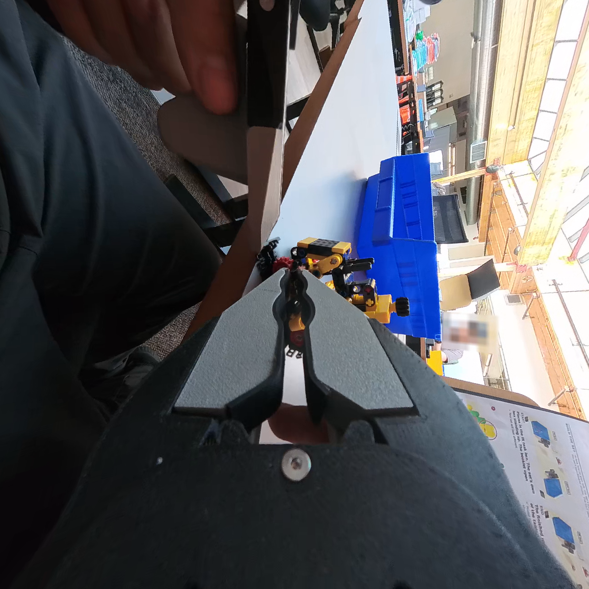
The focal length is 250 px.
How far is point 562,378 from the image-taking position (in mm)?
4493

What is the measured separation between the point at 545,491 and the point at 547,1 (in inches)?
281.88

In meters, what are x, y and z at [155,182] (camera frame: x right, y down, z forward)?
(-0.164, -0.133, 0.292)

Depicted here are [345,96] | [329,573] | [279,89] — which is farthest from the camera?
[345,96]

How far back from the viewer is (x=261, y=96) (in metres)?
0.101

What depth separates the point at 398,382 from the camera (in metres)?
0.071

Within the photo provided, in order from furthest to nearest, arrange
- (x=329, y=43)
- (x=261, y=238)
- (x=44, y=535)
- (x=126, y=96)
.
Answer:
1. (x=329, y=43)
2. (x=126, y=96)
3. (x=44, y=535)
4. (x=261, y=238)

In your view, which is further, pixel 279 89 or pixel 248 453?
pixel 279 89

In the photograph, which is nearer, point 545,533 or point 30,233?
point 30,233

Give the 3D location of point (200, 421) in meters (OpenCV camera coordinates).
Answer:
(-0.023, 0.032, 0.061)

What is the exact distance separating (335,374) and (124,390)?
1.731ft

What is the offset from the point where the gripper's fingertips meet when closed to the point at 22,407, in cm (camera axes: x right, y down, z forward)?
(-18.6, 9.1, 1.6)

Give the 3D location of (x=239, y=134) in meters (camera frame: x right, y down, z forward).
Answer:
(-0.026, -0.076, 0.117)

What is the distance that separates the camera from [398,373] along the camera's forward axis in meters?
0.074

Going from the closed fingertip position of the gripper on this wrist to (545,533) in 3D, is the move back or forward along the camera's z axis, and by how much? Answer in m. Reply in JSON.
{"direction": "forward", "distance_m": 0.209}

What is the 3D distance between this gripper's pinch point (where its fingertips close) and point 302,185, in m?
0.109

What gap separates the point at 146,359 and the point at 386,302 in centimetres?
71.7

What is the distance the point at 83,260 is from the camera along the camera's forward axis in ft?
0.763

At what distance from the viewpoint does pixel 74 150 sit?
8.03 inches

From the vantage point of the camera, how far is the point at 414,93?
363.4 centimetres

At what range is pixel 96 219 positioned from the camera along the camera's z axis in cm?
22.6

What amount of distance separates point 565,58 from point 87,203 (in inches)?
289.97

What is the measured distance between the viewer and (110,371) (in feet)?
1.898

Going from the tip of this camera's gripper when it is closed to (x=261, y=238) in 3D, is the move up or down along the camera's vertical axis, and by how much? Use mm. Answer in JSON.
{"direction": "up", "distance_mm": 18}

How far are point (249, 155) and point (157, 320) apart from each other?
1.300 ft

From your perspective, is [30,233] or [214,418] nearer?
[214,418]

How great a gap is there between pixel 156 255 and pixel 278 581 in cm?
32.0
